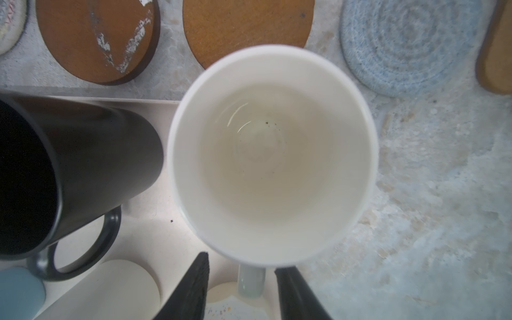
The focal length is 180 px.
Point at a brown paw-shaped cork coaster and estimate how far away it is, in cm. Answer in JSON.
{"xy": [100, 36], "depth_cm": 15.9}
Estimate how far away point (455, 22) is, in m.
0.144
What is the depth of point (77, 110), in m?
0.108
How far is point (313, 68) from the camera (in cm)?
6.6
